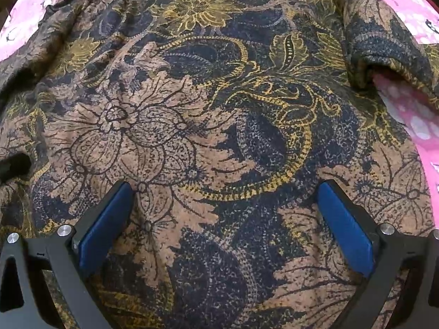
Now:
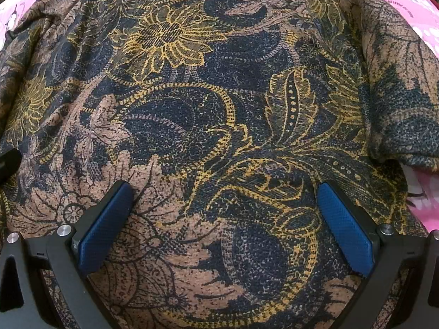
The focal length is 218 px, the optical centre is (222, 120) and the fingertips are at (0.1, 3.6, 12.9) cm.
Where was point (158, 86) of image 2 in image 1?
[191, 38]
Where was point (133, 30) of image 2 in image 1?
[170, 4]
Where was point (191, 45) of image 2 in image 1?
[216, 14]
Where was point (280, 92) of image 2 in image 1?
[281, 45]
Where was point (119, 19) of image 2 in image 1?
out of view
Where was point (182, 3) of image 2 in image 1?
out of view
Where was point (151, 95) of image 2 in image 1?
[185, 42]
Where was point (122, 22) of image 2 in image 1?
[159, 0]
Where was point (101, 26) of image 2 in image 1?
[141, 2]
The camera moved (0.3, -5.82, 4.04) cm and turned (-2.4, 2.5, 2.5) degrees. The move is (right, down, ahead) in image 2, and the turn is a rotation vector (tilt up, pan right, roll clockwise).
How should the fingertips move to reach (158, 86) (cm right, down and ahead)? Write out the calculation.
In image 1: (191, 38)
Lens distortion: too large to triangulate
Depth by eye ≈ 14.0 cm
Right of the camera = (x − centre x) × depth ÷ focal length = (158 − 222) × 14.0 ÷ 218 = -4.1 cm
Down from the camera = (y − centre y) × depth ÷ focal length = (86 − 120) × 14.0 ÷ 218 = -2.2 cm
From the fingertips = (right, down, depth) − fingertips = (-4.1, -2.2, 14.0) − (0.1, 3.6, 12.9) = (-4.2, -5.8, 1.1) cm
Between the fingers? no
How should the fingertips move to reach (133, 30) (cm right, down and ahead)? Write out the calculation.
In image 1: (170, 4)
Lens distortion: too large to triangulate
Depth by eye ≈ 16.8 cm
Right of the camera ≈ -7.8 cm
Down from the camera ≈ -8.0 cm
From the fingertips = (right, down, depth) − fingertips = (-7.8, -8.0, 16.8) − (0.1, 3.6, 12.9) = (-7.9, -11.6, 3.9) cm
Between the fingers? no
